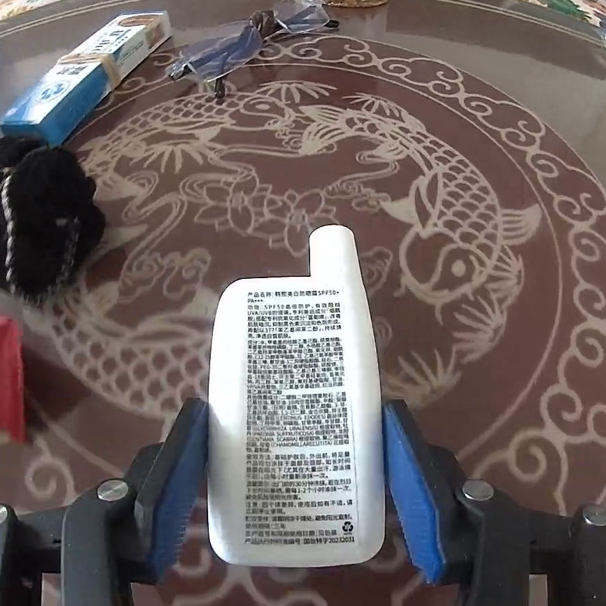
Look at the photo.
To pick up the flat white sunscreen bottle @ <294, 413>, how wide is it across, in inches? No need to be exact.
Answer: 2 inches
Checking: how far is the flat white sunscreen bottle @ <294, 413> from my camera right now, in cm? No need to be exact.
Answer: 11 centimetres
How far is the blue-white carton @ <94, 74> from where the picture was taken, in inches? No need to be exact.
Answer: 8 inches
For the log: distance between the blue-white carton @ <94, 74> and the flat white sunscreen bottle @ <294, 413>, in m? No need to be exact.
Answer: 0.22 metres
